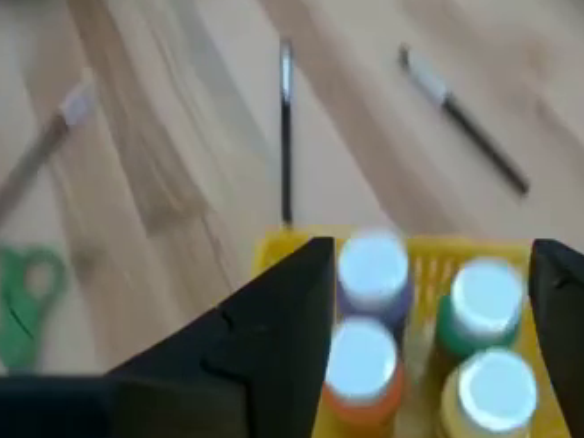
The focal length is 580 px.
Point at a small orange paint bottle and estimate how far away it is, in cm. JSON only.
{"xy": [365, 367], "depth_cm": 19.8}
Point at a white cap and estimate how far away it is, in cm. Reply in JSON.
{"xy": [373, 267], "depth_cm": 21.8}
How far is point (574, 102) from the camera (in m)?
0.387
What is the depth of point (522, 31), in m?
0.422
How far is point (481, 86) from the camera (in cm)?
39.6
